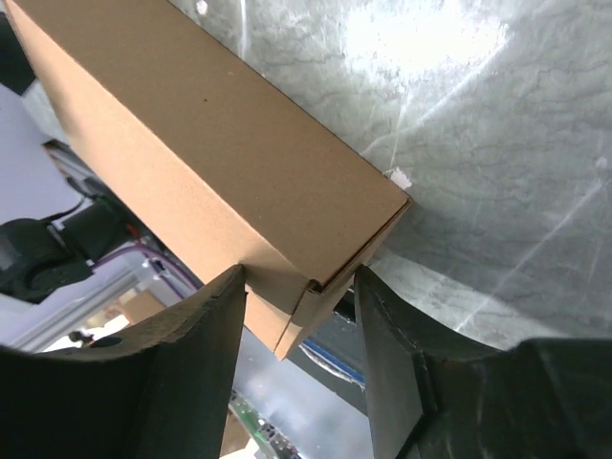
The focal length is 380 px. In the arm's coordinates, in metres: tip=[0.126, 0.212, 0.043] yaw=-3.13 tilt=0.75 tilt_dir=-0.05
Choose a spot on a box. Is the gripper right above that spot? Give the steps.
Box: at (220, 163)
Where the gripper would land: (299, 274)
Gap right in the picture ≈ -0.027 m
Gap up in the picture ≈ 0.044 m
Picture right, in the arm's axes = (cos(yaw), sin(yaw)) = (cos(-3.13), sin(-3.13)) = (-1.000, -0.012)
Picture up, in the arm's axes = (-sin(yaw), cos(yaw)) = (0.012, -1.000)
Move = gap right × picture right + gap up × picture up = -0.027 × (-1.000, -0.012) + 0.044 × (0.012, -1.000) = (0.028, -0.044) m
New position = tip + move = (0.126, 0.212) + (0.028, -0.044) = (0.154, 0.168) m
Distance to move = √(0.028² + (-0.044)²) = 0.052 m
Lined up (within 0.02 m)? 0.052 ≥ 0.02, so no
